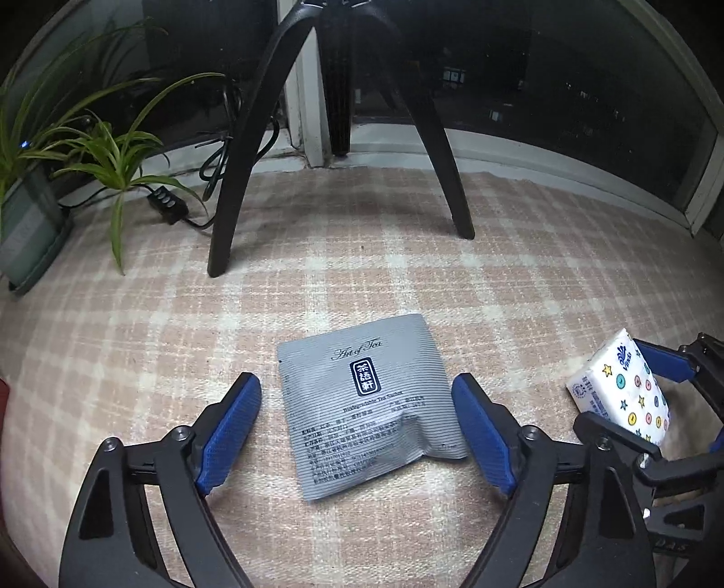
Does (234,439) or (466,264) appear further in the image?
(466,264)

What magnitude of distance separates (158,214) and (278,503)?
0.250 m

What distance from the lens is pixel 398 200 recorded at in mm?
202

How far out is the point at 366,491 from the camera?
0.303ft

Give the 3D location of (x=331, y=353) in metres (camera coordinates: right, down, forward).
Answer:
(-0.011, 0.023, 0.118)

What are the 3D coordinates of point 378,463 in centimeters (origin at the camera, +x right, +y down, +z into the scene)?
(0.8, 6.2, 9.3)

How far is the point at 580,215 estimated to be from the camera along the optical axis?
215 millimetres

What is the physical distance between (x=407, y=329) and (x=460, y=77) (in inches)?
10.76

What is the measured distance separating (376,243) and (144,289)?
0.531 feet

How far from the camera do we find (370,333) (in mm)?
124

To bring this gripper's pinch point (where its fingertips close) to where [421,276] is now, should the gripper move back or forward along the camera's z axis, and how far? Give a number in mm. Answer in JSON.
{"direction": "forward", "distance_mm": 27}

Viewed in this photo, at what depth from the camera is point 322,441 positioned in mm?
95

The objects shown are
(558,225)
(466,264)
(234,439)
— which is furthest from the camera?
(558,225)

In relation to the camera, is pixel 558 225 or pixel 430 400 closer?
pixel 430 400

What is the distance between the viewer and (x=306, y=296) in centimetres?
14.8

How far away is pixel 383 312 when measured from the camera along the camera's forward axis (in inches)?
5.60

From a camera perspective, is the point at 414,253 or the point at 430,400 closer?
the point at 430,400

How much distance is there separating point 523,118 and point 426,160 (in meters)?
0.151

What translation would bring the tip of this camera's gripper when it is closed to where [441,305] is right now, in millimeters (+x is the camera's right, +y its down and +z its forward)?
(46, -32, 15)

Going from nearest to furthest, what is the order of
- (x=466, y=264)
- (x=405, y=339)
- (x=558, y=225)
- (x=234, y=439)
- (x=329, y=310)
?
(x=234, y=439), (x=405, y=339), (x=329, y=310), (x=466, y=264), (x=558, y=225)

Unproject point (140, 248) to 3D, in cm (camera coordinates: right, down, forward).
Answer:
(-17.7, -4.3, 17.5)

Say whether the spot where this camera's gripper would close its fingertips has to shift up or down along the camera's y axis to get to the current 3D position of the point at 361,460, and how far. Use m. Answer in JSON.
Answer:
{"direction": "down", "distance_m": 0.024}

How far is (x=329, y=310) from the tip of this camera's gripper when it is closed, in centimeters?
3.5

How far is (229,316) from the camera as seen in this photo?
0.140 meters

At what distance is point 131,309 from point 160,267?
0.125ft

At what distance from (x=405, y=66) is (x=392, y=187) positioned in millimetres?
120

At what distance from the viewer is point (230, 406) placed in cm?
8.7
